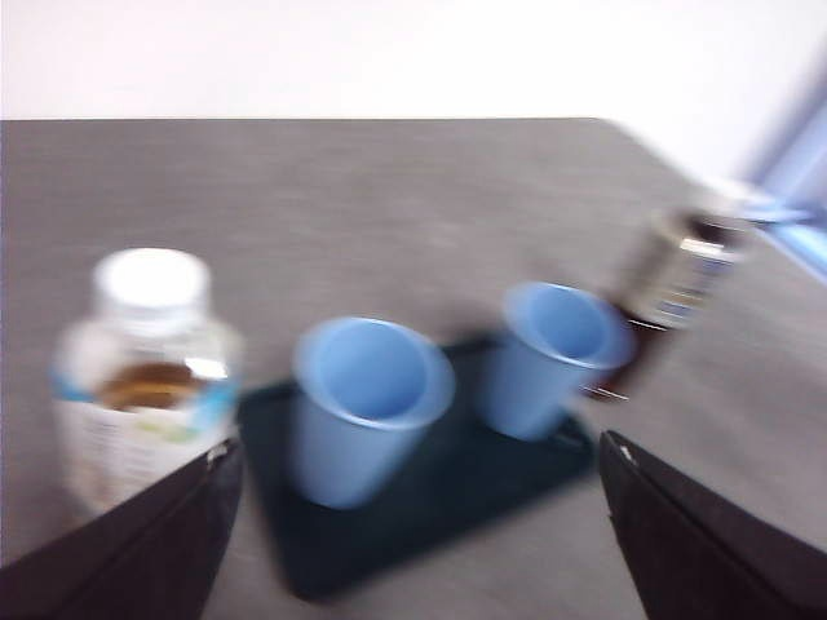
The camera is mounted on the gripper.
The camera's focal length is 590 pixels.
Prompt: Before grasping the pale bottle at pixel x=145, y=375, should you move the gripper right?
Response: No

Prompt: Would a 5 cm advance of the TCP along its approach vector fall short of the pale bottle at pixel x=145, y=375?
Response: Yes

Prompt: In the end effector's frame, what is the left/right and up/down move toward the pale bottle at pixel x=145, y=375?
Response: Left: 10.1 cm, down: 2.5 cm

